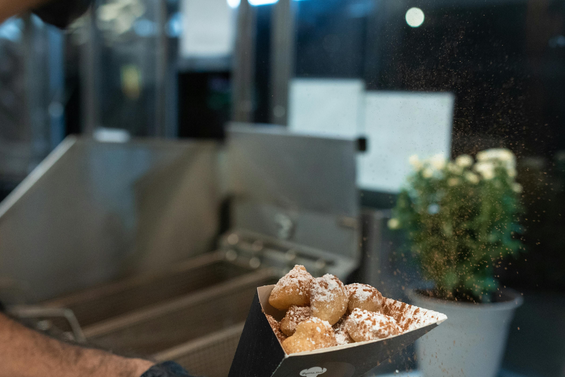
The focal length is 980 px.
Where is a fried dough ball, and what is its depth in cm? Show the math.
Position in the image: (370, 325)
Edge pixels: (345, 323), (403, 331)
Apparent span = sqrt((403 - 345)^2 + (331 - 323)^2) = 59 px
Actual span ≈ 4.5 cm
Depth = focal length * actual span / apparent span = 980 * 4.5 / 59 = 74.7 cm
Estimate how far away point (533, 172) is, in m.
0.845
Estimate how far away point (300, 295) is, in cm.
78.8
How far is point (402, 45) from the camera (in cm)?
82.0
